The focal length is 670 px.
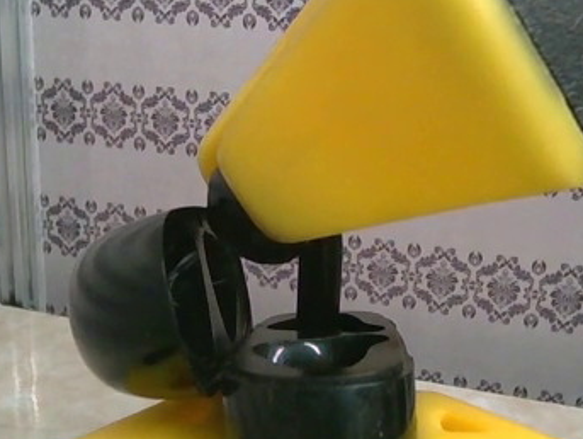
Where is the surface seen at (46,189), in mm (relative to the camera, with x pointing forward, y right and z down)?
(761, -274, -34)

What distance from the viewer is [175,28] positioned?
0.664 metres

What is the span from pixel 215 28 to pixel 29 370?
361 millimetres

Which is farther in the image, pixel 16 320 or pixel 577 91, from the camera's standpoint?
pixel 16 320

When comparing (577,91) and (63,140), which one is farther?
(63,140)

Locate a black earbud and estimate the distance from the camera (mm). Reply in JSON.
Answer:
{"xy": [136, 303], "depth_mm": 66}

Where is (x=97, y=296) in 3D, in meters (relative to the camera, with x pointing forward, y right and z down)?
(0.070, -0.020, 0.008)

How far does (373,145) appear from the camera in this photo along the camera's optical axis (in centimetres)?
7.0

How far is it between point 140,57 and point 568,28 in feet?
2.178

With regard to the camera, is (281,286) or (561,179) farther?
(281,286)

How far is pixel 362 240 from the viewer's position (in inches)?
26.44

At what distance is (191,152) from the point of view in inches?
27.50

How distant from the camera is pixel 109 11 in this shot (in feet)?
2.228

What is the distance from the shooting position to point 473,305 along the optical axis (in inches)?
25.92

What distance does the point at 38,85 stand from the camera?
2.385ft

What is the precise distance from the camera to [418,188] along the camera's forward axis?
0.070 m

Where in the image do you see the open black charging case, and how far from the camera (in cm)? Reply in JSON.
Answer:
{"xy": [311, 422], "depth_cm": 6.2}

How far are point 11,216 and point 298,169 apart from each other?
2.458 feet

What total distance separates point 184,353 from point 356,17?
3.7 centimetres
